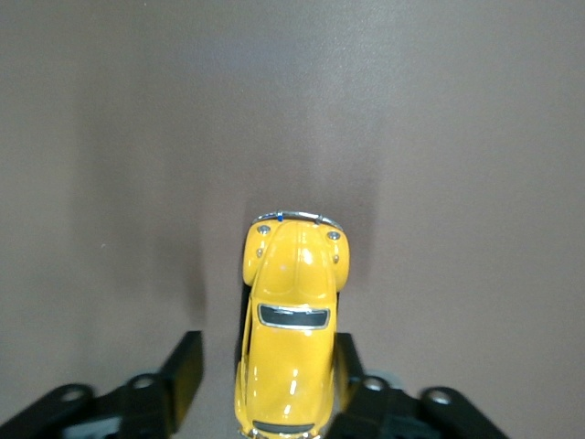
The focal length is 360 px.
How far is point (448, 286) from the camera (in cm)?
17.6
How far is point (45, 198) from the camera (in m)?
0.160
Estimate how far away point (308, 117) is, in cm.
16.4
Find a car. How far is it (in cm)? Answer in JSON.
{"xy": [295, 269], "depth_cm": 13.6}
